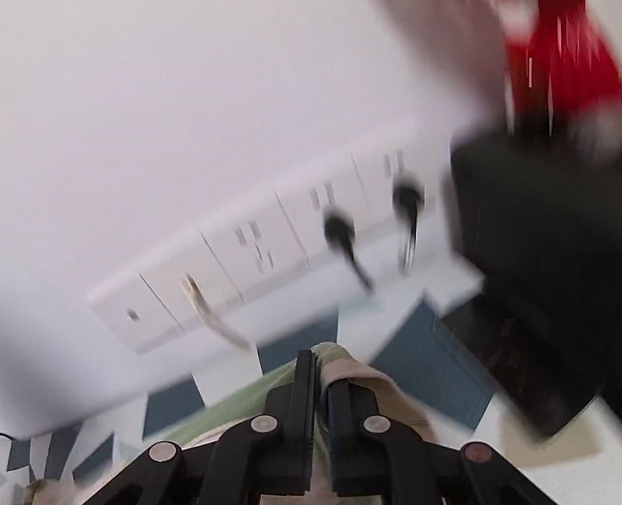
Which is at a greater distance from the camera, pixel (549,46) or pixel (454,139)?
pixel (454,139)
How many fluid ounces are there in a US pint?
16 fluid ounces
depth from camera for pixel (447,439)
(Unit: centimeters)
19.5 centimetres
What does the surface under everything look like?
White with dark blue-grey geometric shapes
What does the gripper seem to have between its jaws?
Green and beige cloth
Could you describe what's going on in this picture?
A black gripper reaches in from the bottom of a tilted, slightly blurry view, with its jaws at a piece of soft fabric. Behind it, a white panel of outlets on a pale wall has several plugs in it. On the right are a dark boxy object, something bright red and a flat, shiny black item.
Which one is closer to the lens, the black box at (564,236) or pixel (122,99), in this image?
the black box at (564,236)
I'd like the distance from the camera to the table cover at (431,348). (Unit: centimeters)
26.4 centimetres
